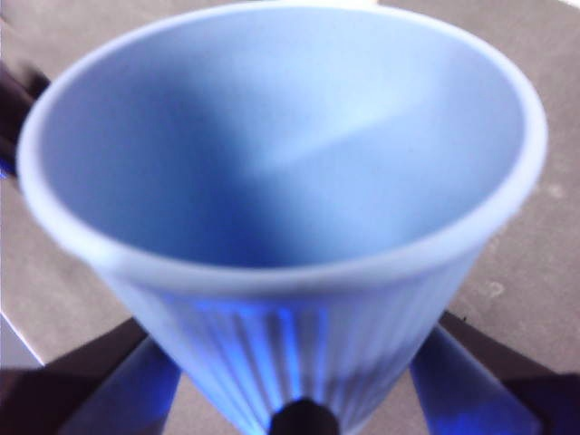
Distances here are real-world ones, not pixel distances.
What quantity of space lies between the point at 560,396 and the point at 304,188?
92 millimetres

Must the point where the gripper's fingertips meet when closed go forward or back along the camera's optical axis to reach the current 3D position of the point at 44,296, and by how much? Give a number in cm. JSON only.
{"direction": "forward", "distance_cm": 21.3}

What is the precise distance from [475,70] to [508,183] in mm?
36

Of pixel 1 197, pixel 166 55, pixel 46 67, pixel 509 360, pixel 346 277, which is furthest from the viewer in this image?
pixel 46 67

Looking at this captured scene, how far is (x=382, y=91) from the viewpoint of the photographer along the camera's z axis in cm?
11.0

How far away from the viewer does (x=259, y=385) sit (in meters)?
0.082

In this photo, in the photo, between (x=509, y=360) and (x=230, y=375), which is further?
(x=509, y=360)

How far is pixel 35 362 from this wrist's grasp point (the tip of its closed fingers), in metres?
0.292

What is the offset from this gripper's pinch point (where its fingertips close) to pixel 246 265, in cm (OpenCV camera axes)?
(-1.8, -0.8, 1.4)

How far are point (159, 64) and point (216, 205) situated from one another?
4.6cm

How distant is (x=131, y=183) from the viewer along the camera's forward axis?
0.100m

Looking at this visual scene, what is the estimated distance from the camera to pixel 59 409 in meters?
0.052

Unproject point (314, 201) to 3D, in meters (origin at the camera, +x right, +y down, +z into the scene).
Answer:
(0.006, -0.005, 0.137)

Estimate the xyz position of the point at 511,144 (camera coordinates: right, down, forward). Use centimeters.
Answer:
(3.8, -1.3, 7.3)

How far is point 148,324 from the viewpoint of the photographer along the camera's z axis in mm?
73

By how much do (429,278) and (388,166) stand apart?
65 millimetres

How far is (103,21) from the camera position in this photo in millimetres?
539

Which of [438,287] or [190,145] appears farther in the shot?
[190,145]

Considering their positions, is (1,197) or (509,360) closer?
(509,360)

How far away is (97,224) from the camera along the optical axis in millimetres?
83

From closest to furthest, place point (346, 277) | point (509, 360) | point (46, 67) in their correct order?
point (346, 277) → point (509, 360) → point (46, 67)

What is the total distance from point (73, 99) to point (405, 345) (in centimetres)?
8.3

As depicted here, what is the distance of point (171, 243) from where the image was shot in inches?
4.62

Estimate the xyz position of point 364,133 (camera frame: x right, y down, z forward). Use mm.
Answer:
(20, -24, 119)

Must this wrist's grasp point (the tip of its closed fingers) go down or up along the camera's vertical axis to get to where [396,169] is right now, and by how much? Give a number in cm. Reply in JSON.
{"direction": "up", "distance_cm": 3.9}

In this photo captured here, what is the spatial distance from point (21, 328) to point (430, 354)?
34.8cm

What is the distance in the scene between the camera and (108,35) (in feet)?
1.724
